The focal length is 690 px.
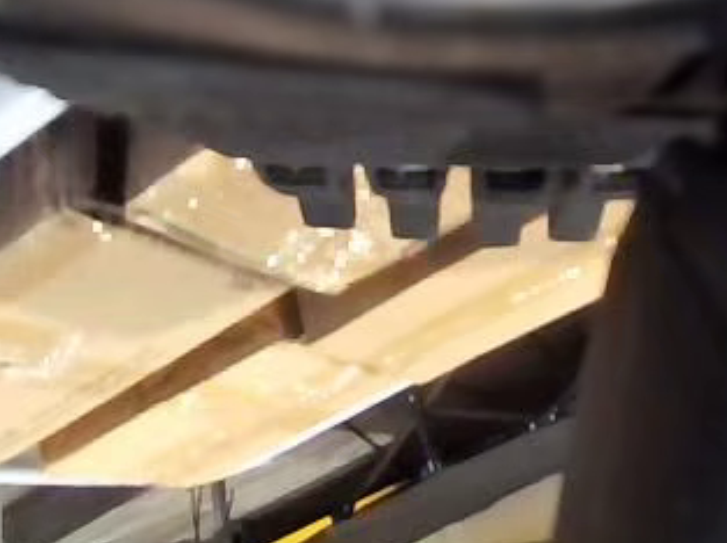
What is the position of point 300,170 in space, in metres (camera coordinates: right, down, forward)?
(-0.009, -0.014, 0.100)

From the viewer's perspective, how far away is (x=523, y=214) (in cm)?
10.7

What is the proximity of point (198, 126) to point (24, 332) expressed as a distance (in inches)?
10.77

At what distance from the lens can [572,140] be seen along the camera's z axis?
7.2cm

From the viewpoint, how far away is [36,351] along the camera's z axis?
0.33 m

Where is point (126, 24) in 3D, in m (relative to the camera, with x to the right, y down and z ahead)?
(-0.019, -0.020, 0.060)

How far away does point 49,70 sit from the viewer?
66 millimetres

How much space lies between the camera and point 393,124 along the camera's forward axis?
0.239 feet

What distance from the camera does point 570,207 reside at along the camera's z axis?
0.11 m

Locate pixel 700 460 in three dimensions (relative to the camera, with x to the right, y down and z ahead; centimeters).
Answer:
(2.5, 1.4, 4.9)

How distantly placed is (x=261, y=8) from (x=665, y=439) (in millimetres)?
47

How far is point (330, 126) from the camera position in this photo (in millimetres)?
75

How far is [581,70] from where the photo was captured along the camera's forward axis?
0.06m

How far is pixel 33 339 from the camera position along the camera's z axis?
1.054 feet

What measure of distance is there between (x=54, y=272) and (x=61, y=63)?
0.780 ft

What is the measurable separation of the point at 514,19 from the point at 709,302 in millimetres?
27
